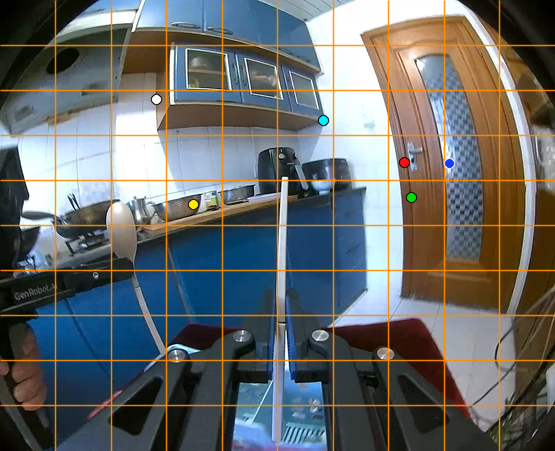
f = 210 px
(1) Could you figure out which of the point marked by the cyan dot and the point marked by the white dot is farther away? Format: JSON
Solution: {"answer": "point marked by the cyan dot"}
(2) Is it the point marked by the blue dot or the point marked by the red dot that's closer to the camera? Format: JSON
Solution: {"answer": "point marked by the blue dot"}
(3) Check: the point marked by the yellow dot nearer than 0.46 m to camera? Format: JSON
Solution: {"answer": false}
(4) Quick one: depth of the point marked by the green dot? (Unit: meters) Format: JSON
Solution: {"answer_m": 1.129}
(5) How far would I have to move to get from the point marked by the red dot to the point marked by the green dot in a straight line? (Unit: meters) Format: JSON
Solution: {"answer_m": 0.223}
